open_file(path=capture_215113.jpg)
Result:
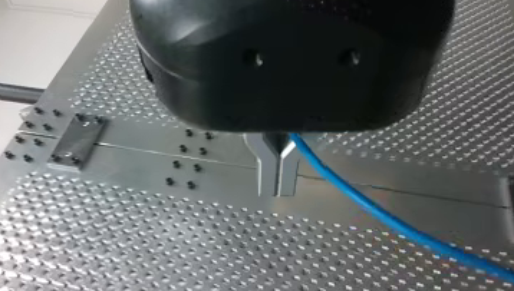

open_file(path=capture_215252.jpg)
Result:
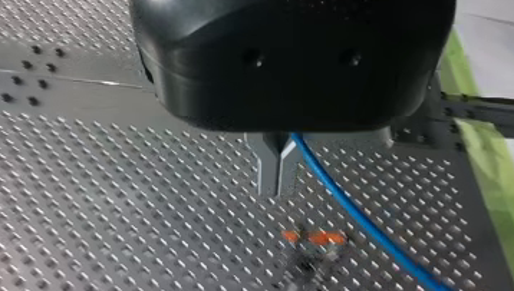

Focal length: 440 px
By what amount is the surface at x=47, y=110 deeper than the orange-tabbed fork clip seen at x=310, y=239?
The camera's distance to the surface at x=47, y=110 is greater than its distance to the orange-tabbed fork clip seen at x=310, y=239 by 7.3 centimetres.
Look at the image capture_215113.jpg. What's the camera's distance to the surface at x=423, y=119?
The surface at x=423, y=119 has a depth from the camera of 67.2 centimetres.
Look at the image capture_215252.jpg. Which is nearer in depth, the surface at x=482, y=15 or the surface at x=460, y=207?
Measured from the camera, the closer of the surface at x=482, y=15 and the surface at x=460, y=207 is the surface at x=460, y=207.
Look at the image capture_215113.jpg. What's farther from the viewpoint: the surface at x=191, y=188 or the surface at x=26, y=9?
Of the surface at x=191, y=188 and the surface at x=26, y=9, the one farther from the camera is the surface at x=26, y=9.
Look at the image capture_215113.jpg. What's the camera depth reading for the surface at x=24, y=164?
The estimated depth of the surface at x=24, y=164 from the camera is 60.9 centimetres.
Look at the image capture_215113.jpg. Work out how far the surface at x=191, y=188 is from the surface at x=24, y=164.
Going straight from the surface at x=191, y=188 to the surface at x=24, y=164 covers 24.2 centimetres.
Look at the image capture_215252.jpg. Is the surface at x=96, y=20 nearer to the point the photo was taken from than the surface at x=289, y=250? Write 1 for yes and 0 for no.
0
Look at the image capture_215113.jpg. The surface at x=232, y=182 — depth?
The surface at x=232, y=182 sits 59.3 centimetres from the camera.
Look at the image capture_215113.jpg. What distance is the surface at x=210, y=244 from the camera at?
The estimated depth of the surface at x=210, y=244 from the camera is 53.3 centimetres.
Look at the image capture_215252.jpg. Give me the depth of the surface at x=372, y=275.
Looking through the camera, the surface at x=372, y=275 is about 40.2 centimetres away.
